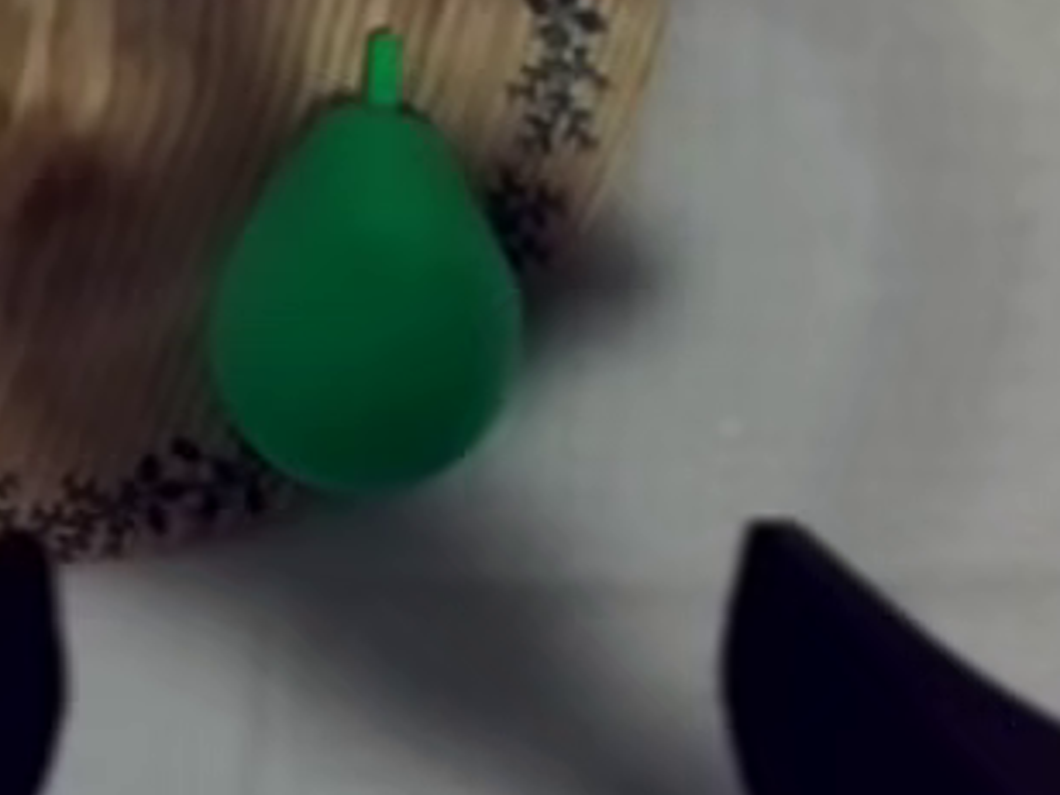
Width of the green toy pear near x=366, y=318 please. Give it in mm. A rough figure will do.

57 millimeters

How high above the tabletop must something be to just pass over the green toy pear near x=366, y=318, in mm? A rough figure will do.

67 millimeters

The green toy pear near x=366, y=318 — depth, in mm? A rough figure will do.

235 millimeters

